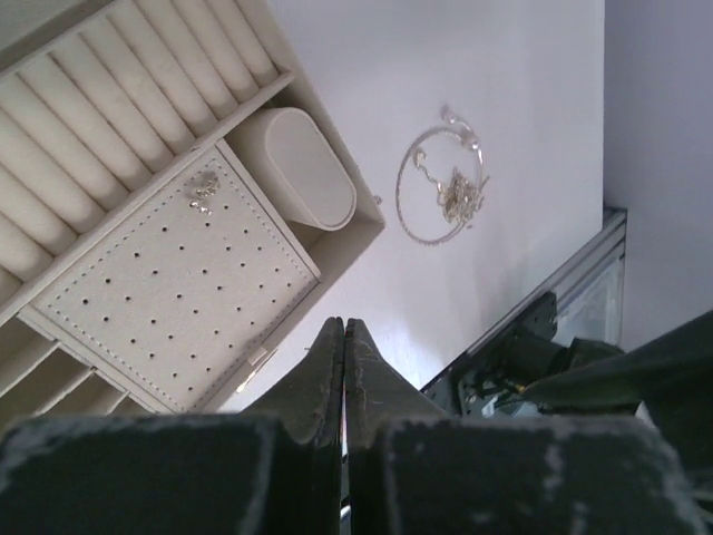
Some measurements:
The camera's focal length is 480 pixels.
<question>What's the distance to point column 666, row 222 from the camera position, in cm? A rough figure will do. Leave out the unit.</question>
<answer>69</answer>
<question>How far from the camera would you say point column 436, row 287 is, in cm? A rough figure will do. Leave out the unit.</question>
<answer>47</answer>
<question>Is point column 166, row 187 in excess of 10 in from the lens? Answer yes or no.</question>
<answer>no</answer>
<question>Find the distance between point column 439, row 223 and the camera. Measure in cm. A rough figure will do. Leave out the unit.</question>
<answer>45</answer>
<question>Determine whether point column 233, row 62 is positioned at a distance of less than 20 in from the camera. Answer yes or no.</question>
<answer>yes</answer>
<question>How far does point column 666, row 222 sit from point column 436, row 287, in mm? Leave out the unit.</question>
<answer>433</answer>
